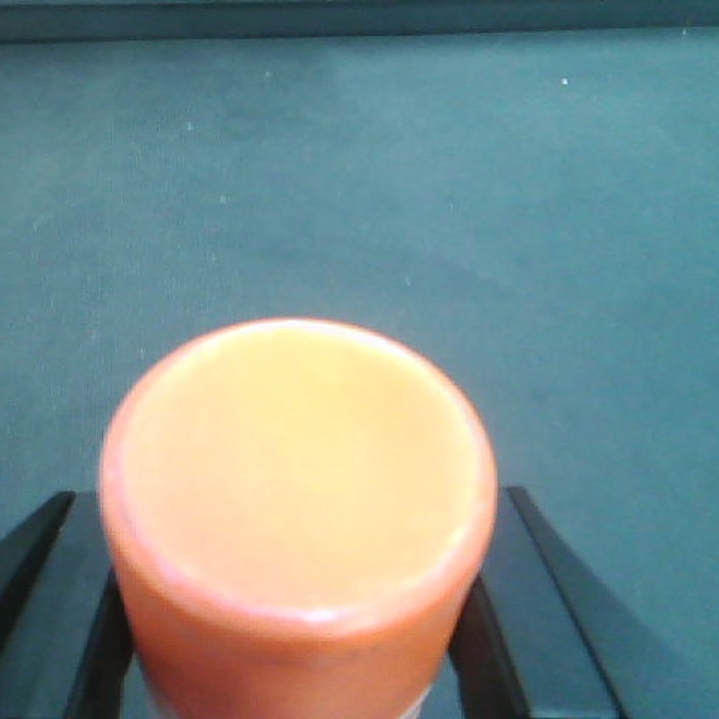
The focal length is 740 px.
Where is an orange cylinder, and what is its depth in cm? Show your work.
Location: (297, 483)
Edges: (104, 519), (493, 519)
Span in pixels = 493 - 104 = 389 px
Physical span ≈ 4.3 cm
Distance from the camera = focal length × physical span / span in pixels = 740 × 4.3 / 389 = 8.2 cm
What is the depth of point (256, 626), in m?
0.07
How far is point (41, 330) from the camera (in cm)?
52.3
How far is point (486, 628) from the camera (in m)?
0.08
